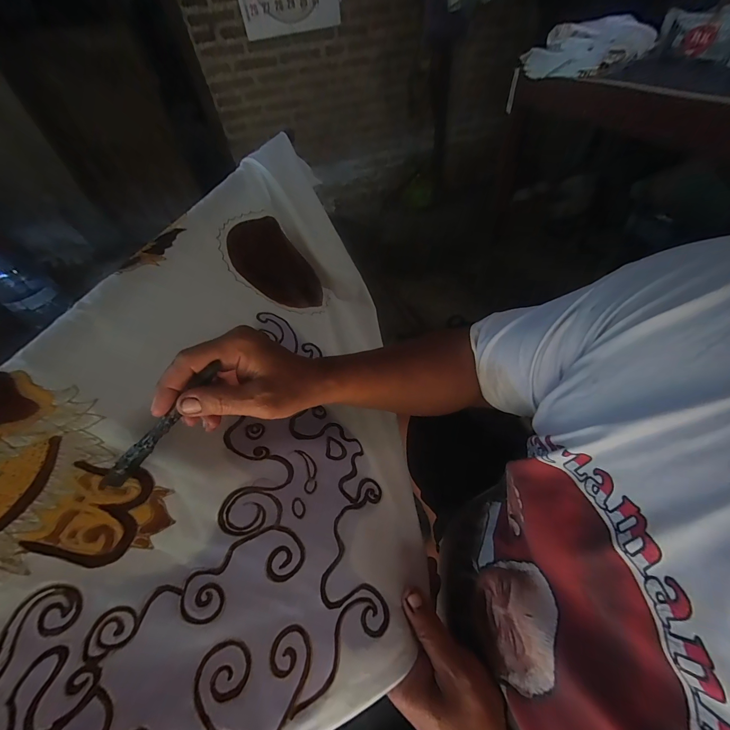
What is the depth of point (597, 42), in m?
1.091
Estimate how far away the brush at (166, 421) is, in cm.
28.7
